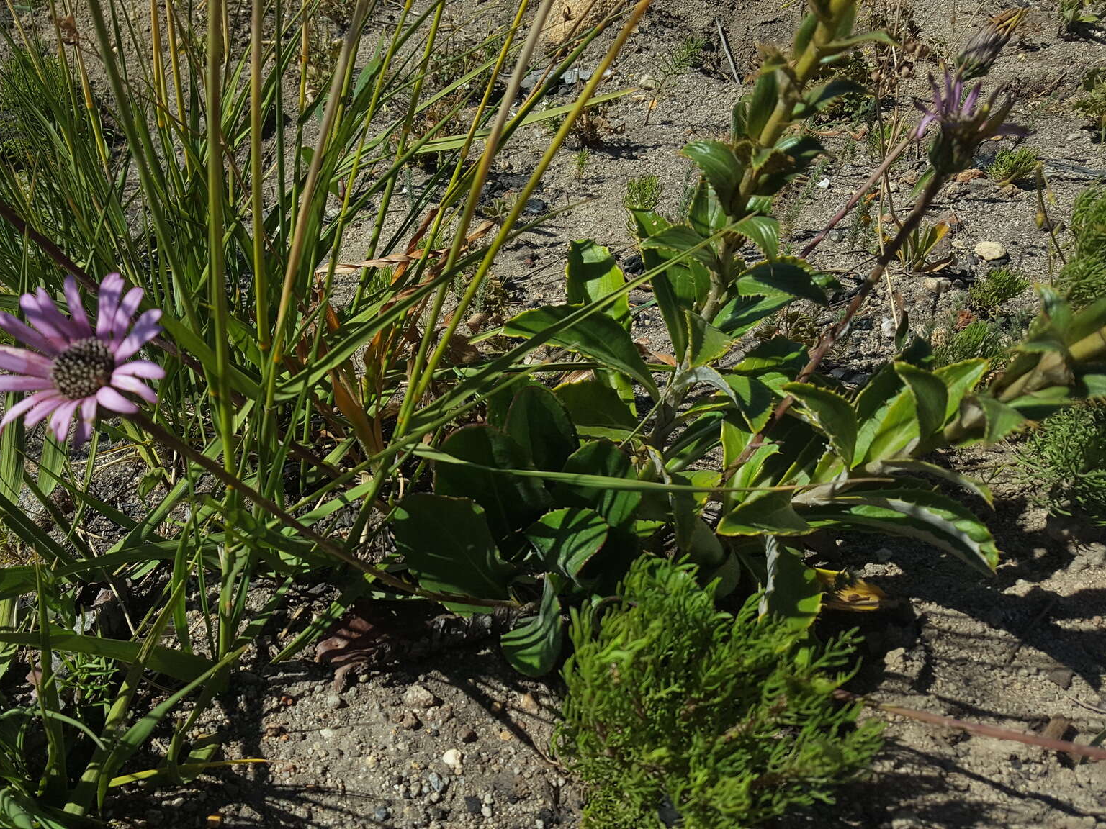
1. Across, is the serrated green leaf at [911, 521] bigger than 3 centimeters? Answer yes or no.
no
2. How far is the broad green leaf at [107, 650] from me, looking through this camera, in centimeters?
The camera is 28.6 centimeters from the broad green leaf at [107, 650].
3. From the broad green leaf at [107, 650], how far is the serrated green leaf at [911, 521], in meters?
Around 0.221 meters.
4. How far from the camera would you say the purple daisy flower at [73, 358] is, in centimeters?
About 22.3 centimeters.
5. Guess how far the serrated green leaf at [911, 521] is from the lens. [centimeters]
27.9 centimeters or so.
